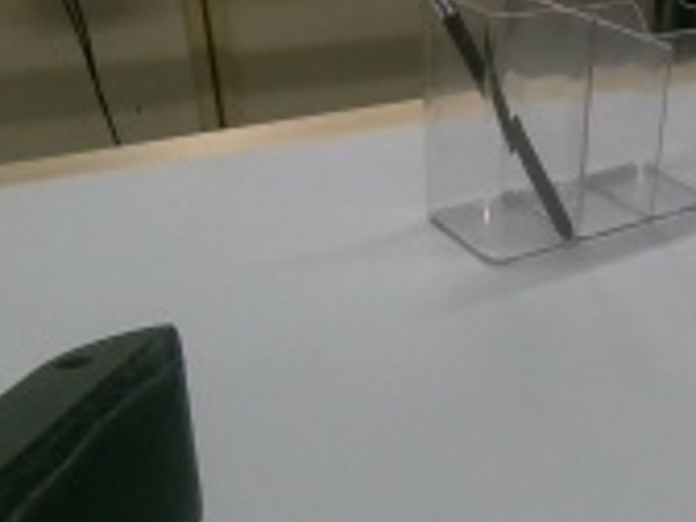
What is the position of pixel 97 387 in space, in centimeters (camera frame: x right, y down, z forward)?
(-2.1, 1.1, 8.2)

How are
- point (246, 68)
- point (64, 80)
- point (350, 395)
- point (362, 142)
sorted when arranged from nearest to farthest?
1. point (350, 395)
2. point (362, 142)
3. point (64, 80)
4. point (246, 68)

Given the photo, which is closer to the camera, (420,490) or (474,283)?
(420,490)

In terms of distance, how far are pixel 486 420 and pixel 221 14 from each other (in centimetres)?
137.7

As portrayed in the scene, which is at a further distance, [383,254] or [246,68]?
[246,68]

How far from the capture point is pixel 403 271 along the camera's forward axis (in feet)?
1.183

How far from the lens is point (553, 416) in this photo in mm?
271

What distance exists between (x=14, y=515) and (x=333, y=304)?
274mm

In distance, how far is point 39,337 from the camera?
1.105 ft

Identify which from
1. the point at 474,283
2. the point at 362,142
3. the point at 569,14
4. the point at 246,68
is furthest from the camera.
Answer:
the point at 246,68

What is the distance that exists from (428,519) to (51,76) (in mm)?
1356

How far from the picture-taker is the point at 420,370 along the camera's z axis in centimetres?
29.8

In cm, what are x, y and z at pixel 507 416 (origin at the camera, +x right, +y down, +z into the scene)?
(4.9, 4.8, 27.3)

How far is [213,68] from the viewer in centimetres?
157.1

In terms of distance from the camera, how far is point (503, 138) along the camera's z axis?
33.5 centimetres

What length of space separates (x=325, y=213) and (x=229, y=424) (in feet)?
0.492

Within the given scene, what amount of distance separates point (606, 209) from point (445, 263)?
7.3 centimetres

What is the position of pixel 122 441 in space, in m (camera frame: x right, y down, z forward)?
(-0.019, 0.015, 0.081)

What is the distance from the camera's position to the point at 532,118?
1.097 feet

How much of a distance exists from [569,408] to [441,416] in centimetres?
4.0

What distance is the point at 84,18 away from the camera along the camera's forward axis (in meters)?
1.459

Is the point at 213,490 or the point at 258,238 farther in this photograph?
the point at 258,238

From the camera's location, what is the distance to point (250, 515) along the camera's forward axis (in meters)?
0.246
